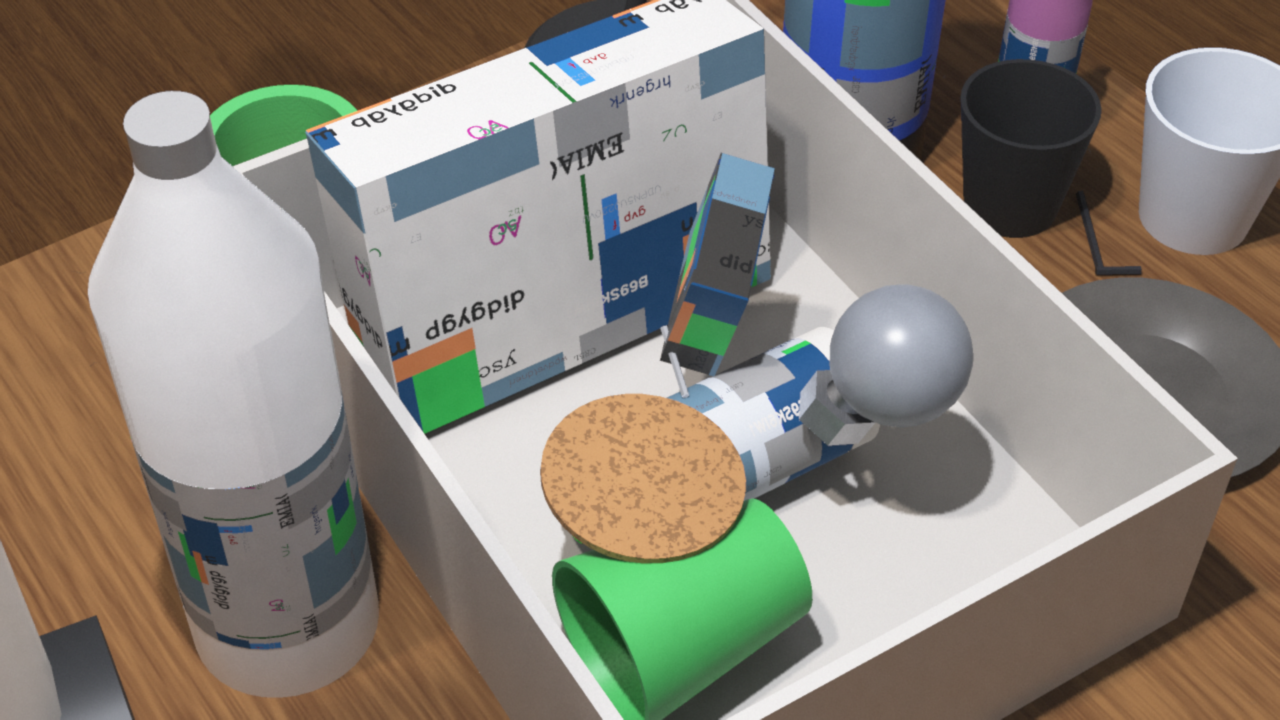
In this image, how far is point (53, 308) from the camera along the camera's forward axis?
3.382 ft

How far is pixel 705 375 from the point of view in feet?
3.264

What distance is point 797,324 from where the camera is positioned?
1.020m

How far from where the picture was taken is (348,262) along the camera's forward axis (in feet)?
2.995

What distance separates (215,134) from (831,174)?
1.143ft

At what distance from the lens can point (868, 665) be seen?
0.740 m

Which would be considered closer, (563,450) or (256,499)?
(256,499)

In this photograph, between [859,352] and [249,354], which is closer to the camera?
[249,354]

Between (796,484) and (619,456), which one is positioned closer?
(619,456)

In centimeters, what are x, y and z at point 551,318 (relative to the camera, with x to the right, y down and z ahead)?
(-4.5, -2.1, 96.0)

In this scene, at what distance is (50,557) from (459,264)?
0.248 m

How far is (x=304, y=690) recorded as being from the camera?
2.832 ft

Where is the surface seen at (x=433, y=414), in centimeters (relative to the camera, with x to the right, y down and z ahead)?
(-10.5, 2.8, 95.3)

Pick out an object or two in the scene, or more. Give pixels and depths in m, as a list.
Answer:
- box (536,200): 0.911 m

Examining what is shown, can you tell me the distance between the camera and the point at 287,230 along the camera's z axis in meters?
0.712

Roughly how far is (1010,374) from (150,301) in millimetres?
437

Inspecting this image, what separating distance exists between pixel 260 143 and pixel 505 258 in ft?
0.819

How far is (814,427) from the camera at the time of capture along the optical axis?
88.4 centimetres
